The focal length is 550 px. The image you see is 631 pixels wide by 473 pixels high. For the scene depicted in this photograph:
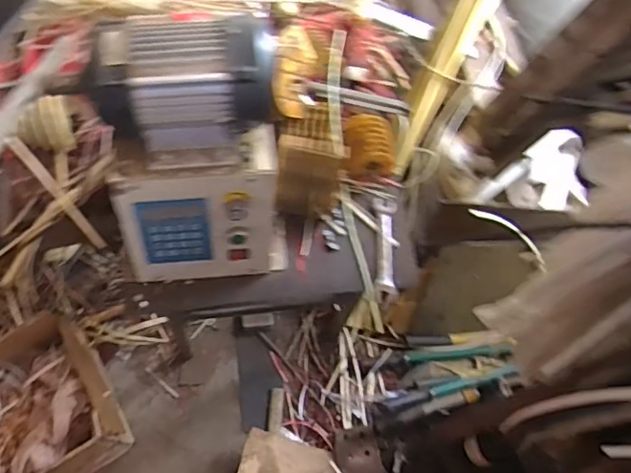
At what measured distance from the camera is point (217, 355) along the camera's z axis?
1373 mm

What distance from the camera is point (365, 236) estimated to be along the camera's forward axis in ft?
3.018

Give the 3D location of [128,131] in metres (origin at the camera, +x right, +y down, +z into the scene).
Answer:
(-0.232, -0.130, 0.659)

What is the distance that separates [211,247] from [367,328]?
2.147 ft

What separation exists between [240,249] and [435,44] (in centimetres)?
77.5

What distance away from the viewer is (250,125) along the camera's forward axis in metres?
0.697

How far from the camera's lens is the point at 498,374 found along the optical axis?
121.3 cm

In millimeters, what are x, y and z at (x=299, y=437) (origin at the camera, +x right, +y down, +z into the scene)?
(-39, 465, 1287)

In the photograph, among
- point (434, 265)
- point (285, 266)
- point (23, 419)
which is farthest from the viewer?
point (434, 265)

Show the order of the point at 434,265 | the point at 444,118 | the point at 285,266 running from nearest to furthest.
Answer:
the point at 285,266 < the point at 434,265 < the point at 444,118

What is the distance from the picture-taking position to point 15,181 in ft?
3.142

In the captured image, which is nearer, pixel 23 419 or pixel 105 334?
pixel 23 419

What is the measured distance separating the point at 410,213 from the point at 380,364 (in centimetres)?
38.5

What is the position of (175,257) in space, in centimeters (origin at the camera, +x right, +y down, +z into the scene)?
(-21.1, 3.2, 80.9)

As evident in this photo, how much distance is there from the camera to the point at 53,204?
0.894 metres

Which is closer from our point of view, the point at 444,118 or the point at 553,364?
the point at 553,364

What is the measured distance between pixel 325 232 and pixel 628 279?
449 mm

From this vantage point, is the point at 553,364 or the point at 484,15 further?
the point at 484,15

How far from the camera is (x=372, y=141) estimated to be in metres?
0.910

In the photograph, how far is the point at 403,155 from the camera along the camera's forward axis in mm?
1347

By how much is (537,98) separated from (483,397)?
61.9cm

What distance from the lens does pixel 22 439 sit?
100.0cm

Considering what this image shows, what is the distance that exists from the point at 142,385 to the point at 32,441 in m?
0.362
